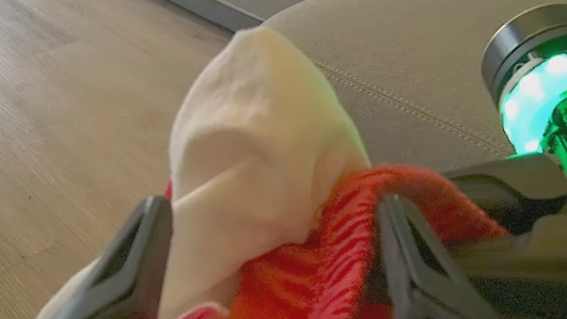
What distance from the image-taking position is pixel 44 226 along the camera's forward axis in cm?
84.2

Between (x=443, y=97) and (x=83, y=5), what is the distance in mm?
1256

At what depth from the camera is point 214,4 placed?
1283 millimetres

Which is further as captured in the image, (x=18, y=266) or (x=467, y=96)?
(x=18, y=266)

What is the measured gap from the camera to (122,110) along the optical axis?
3.575ft

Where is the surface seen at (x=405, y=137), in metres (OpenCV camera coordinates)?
(0.125, -0.024, 0.539)

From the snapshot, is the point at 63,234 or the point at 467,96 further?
the point at 63,234

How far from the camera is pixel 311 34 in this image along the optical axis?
2.072 feet

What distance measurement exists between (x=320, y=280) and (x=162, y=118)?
3.257 feet

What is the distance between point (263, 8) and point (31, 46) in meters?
0.593

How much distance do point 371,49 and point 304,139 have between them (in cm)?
50.2

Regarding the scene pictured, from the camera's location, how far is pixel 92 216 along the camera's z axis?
863 millimetres

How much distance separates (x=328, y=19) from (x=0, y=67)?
0.904 metres

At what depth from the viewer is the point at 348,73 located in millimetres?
578

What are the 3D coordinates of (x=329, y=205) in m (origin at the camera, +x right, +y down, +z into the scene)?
(0.010, 0.011, 0.122)

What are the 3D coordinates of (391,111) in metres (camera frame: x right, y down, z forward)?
(0.112, -0.051, 0.544)

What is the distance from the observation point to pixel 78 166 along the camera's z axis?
95.3cm

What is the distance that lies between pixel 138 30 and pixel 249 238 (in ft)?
4.421

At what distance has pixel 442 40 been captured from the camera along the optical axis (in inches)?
23.87

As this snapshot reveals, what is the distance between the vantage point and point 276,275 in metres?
0.120
